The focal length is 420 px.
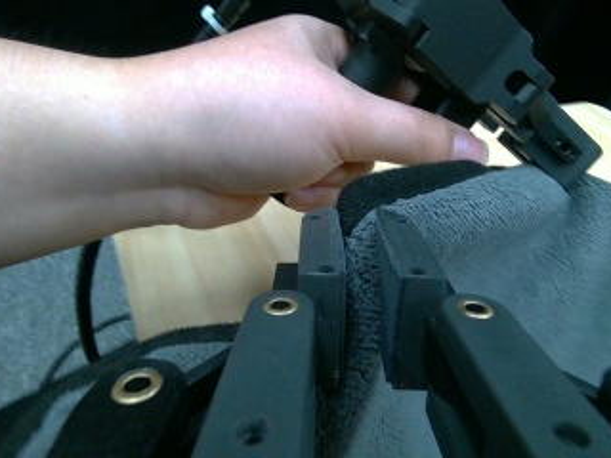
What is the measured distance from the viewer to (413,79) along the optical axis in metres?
0.184

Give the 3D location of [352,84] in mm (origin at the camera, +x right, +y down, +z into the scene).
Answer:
(18, -56, 161)

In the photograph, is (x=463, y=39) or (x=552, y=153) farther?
(x=552, y=153)

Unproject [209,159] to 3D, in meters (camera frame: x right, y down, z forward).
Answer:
(-0.038, -0.027, 0.164)

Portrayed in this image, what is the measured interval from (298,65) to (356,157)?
43 mm

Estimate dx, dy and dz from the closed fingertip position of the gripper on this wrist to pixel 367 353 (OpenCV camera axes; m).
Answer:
(0.002, 0.021, -0.016)

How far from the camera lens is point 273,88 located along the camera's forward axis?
0.502ft

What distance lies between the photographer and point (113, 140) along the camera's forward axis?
158 millimetres

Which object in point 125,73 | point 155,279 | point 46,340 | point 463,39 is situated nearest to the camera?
point 463,39

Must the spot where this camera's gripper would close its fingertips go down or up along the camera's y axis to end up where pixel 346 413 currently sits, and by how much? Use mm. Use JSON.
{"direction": "down", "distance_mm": 33}

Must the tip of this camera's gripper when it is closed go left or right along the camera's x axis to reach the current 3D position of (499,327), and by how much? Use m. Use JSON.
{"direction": "right", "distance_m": 0.019}

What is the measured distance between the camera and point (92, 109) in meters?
0.155

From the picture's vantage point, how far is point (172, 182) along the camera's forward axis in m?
0.175

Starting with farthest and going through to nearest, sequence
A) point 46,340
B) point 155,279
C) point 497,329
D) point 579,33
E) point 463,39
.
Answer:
point 579,33 > point 46,340 > point 155,279 > point 463,39 > point 497,329

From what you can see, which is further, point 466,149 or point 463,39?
point 466,149

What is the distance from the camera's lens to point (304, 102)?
15.4 cm

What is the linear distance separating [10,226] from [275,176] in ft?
0.348

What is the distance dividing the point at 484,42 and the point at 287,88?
0.069 meters

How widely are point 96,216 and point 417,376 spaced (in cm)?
15.0

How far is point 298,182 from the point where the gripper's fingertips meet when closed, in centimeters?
6.8

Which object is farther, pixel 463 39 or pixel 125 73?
pixel 125 73

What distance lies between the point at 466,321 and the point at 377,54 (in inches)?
5.42

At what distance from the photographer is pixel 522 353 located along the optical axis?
0.061 meters

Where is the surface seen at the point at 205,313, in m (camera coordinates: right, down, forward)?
(-0.062, 0.053, 0.261)

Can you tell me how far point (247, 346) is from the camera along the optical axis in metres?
0.064

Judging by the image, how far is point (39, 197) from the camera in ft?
0.534

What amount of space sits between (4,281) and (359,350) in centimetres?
134.7
